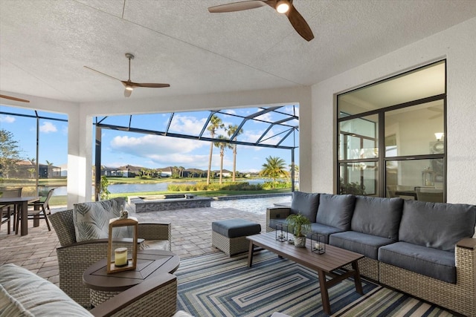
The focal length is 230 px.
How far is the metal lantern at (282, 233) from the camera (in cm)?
319.1
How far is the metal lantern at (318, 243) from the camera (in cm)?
269.7
